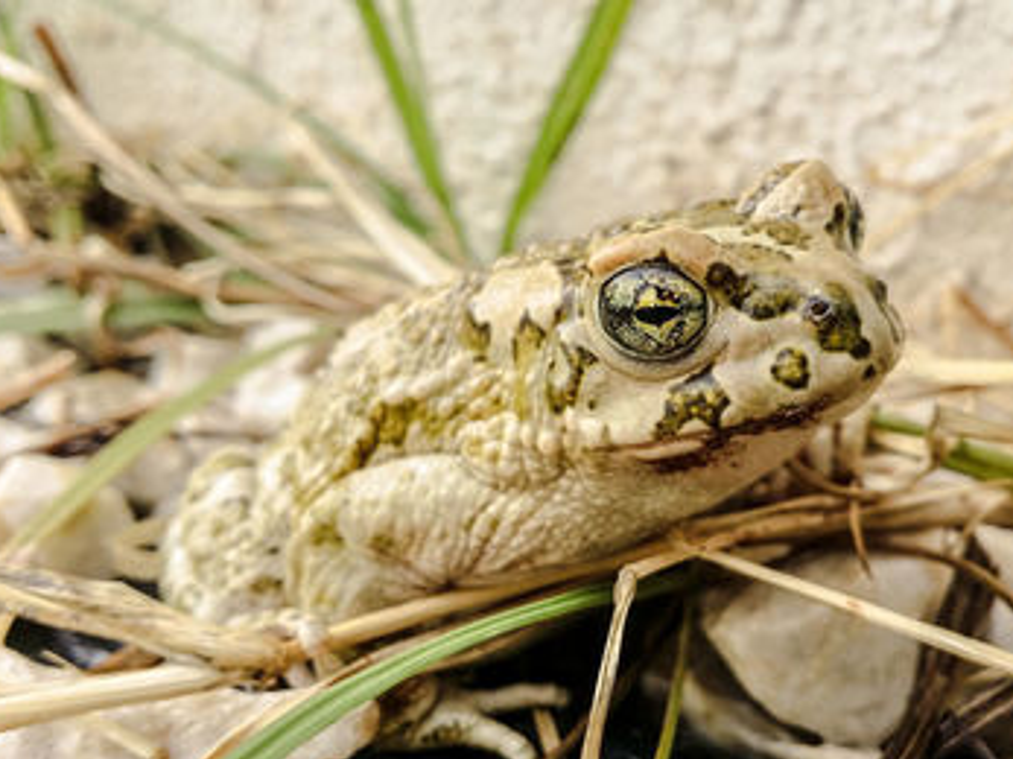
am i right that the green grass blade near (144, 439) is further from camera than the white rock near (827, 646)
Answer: Yes
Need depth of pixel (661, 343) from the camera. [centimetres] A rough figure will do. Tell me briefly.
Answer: The distance from the camera to pixel (661, 343) is 10 cm.
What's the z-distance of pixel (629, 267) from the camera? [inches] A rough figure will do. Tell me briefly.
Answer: Pixel (629, 267) sits 4 in from the camera.
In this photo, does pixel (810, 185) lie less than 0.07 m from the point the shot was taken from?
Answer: No
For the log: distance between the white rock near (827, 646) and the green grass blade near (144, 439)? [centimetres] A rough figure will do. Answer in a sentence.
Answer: The Euclidean distance from the white rock near (827, 646) to the green grass blade near (144, 439) measures 7 cm.
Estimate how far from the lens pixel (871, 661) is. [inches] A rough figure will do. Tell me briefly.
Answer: Pixel (871, 661) is at a depth of 5 in.
